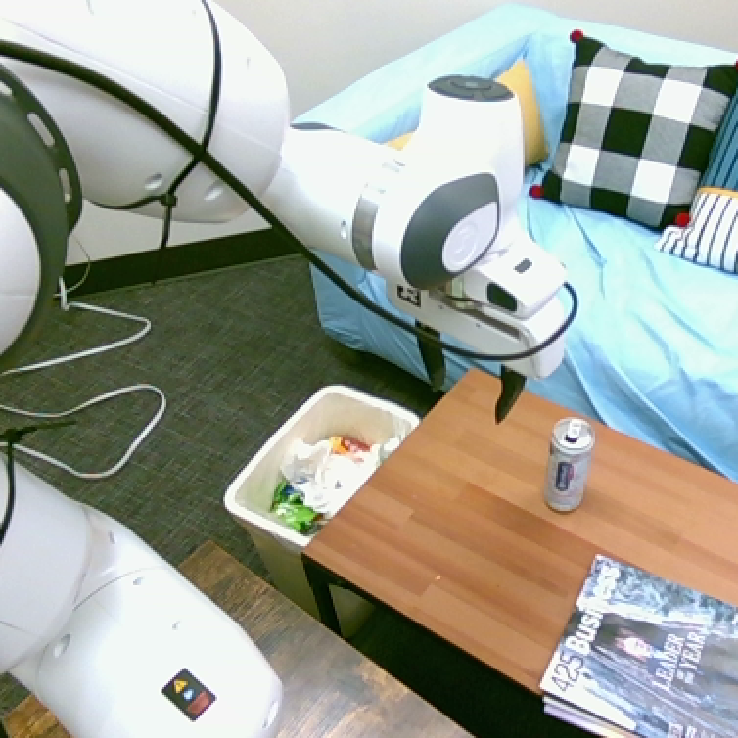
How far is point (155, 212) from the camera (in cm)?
37.5
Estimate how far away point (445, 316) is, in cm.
76.5
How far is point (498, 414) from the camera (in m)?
0.818
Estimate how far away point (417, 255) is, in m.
0.563
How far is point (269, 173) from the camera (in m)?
0.377
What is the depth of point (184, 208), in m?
0.368
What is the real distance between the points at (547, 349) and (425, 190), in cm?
20.6
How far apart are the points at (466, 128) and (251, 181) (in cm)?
25.4
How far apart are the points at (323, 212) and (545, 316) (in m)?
0.217
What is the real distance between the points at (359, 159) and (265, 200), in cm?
21.3
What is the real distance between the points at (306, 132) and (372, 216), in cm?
17.8
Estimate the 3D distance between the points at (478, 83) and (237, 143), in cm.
30.5
